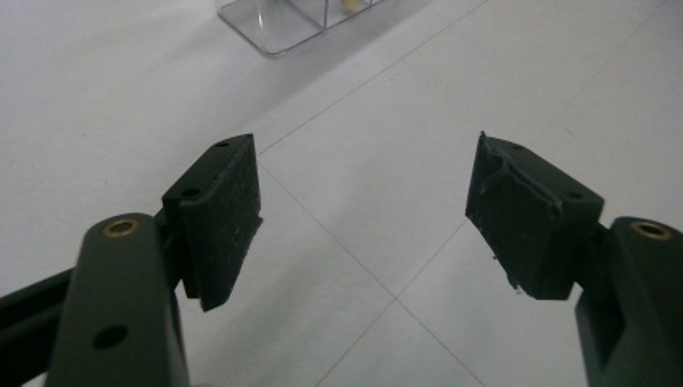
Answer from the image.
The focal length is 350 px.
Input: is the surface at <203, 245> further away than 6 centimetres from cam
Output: yes
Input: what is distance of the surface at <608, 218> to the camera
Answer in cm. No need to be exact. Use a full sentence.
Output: The distance from the camera to the surface at <608, 218> is 17 centimetres.
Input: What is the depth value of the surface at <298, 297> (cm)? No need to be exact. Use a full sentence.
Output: From the viewpoint of this photo, the surface at <298, 297> is 14 centimetres away.
